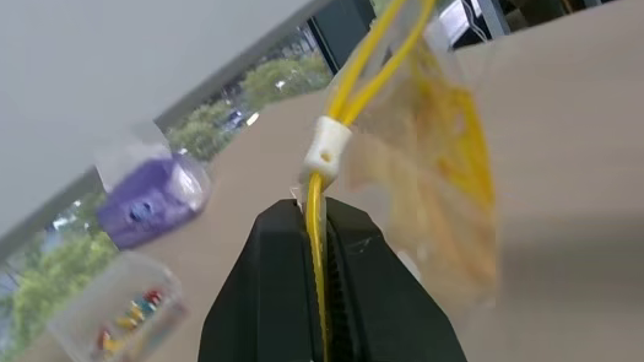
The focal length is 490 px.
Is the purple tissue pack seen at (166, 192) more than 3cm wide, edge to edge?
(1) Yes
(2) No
(1)
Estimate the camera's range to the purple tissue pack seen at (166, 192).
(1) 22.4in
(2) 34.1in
(1)
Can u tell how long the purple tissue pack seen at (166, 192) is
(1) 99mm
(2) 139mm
(2)
